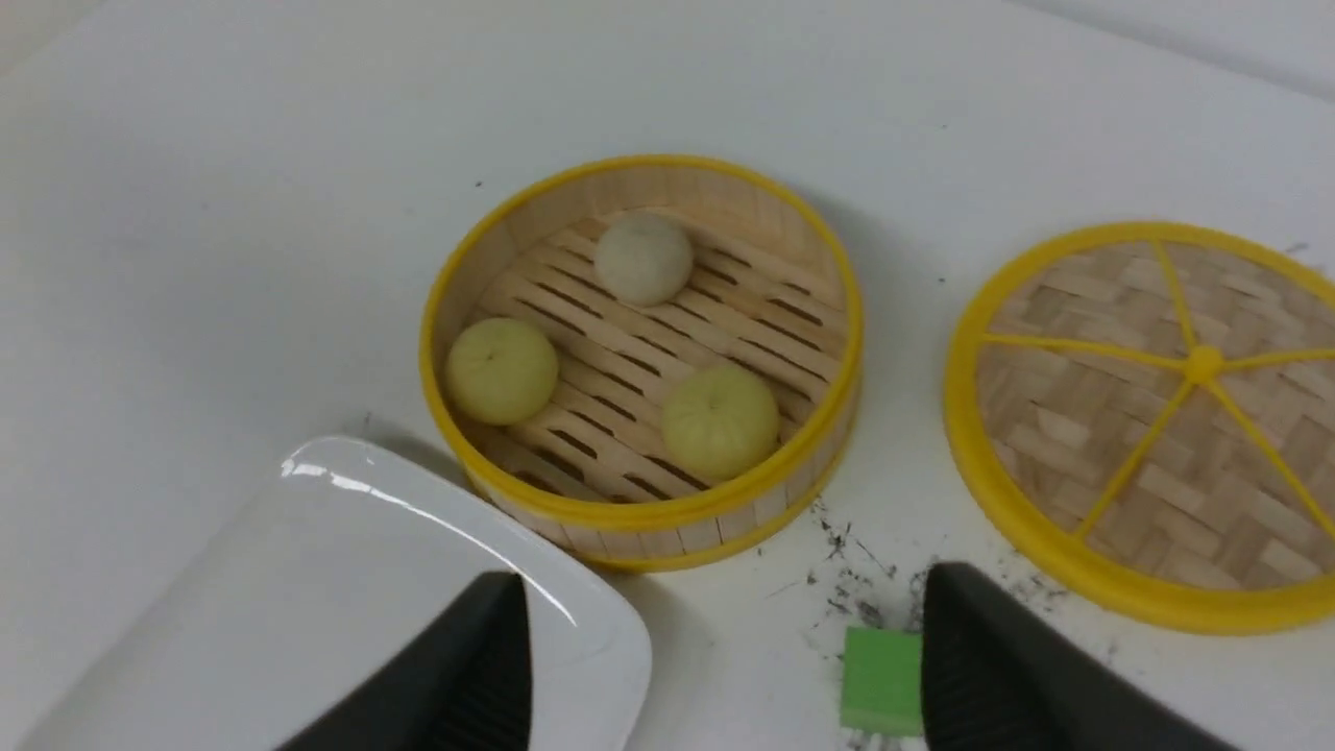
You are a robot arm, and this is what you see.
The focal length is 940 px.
Tell me how wide the basket is.
1. 14.1 inches
2. 5.1 inches
3. 8.5 inches
4. 3.1 inches

3

Where along the depth axis is the basket, counting from the camera?
1. 16.1 inches
2. 7.5 inches

1

From this vantage point, how far off is the plate?
1. 8.1 inches
2. 12.3 inches
3. 18.6 inches
4. 5.4 inches

3

